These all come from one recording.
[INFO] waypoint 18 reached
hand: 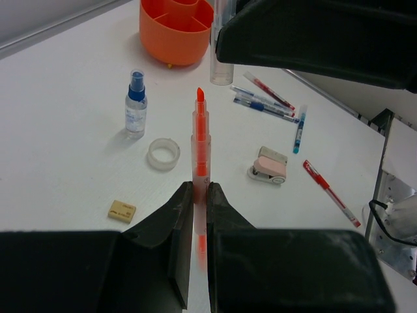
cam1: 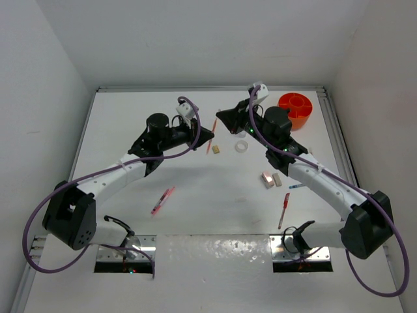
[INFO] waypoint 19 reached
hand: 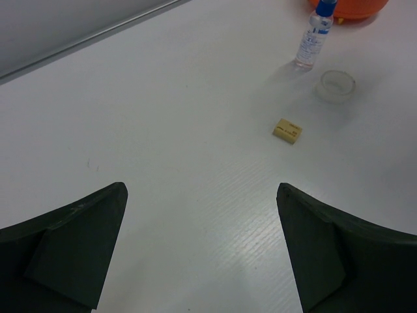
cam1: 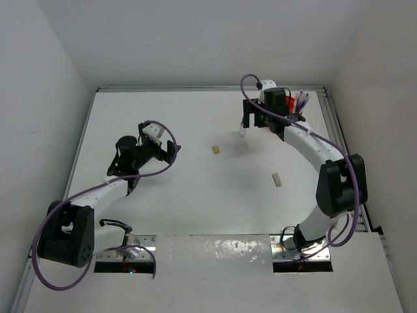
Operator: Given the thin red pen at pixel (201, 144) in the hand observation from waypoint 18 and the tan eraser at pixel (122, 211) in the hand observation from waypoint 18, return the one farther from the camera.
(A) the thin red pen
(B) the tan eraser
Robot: B
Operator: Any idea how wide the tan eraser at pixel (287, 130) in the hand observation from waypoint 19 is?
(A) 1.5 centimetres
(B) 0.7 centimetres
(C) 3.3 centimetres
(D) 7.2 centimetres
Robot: C
